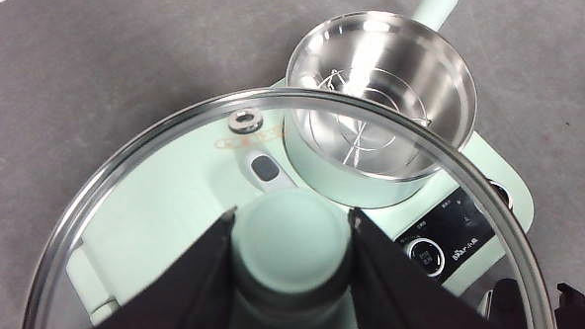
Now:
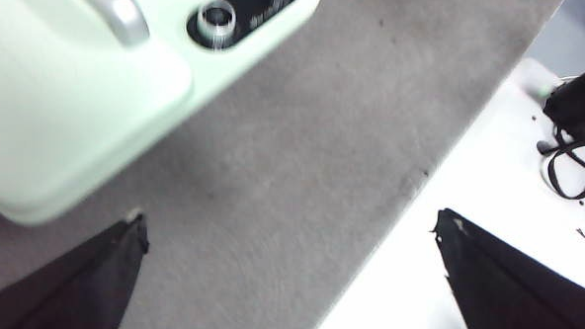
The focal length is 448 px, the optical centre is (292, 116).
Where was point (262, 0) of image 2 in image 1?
[469, 226]
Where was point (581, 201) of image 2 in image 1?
out of view
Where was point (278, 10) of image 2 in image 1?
[486, 238]
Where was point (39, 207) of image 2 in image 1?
out of view
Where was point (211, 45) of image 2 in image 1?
hidden
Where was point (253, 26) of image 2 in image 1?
[459, 258]
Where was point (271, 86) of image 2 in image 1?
hidden
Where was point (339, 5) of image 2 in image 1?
[542, 205]
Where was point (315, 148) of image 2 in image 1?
out of view
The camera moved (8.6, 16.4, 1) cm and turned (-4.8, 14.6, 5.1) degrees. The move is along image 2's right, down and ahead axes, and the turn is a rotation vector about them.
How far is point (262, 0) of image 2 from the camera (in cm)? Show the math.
Match in image 1: (469, 226)
Lens distortion: small
Without the rotation = (469, 226) rotated by (4.8, -14.6, -5.1) degrees = (352, 171)
Disparity in y = 171 - 0 = 171 px
Pixels from centre = 171 - 116 = 55 px
Depth = (focal length * move down - pixels from centre * move ahead) / disparity = (448 * 16.4 - 55 * 1) / 171 = (7347.2 - 55) / 171 = 7292.2 / 171 = 42.6 cm
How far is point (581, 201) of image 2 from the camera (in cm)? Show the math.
Match in image 1: out of view, so can't triangulate
Estimated depth ≈ 49.3 cm
